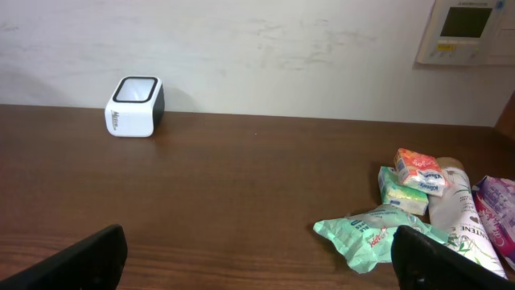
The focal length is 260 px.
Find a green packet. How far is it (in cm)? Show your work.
Pixel: (360, 234)
Opposite edges: (374, 209), (388, 262)
Size in pixels = sqrt((388 - 374)**2 + (262 - 209)**2) = 55 px
True size ~ 5.5 cm
Distance = focal length * true size / size in pixels = 260 * 5.5 / 55 = 26.0 cm
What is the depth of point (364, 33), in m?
0.529
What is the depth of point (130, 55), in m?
0.568
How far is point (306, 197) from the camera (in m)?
0.374
